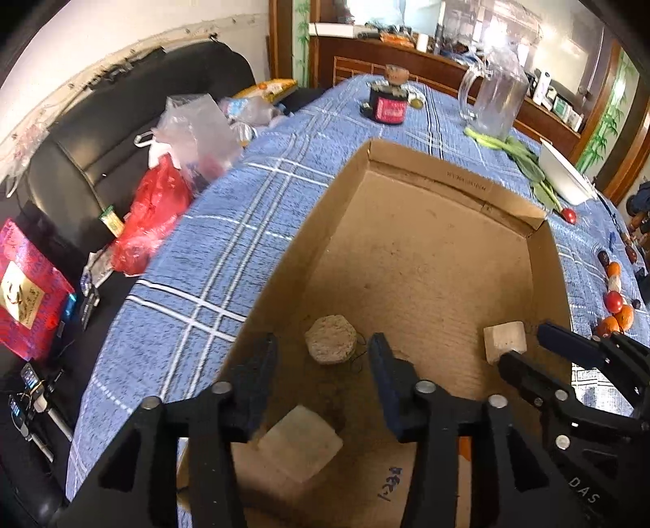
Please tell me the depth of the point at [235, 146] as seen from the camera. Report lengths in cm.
61.2 centimeters
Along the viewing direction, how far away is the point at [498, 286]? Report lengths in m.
0.171 meters
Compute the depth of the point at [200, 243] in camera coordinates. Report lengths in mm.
171 millimeters
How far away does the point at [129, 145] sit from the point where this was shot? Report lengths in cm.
56.5 centimeters
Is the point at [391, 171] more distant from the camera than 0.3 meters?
no
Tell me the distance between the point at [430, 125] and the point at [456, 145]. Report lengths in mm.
62 millimeters
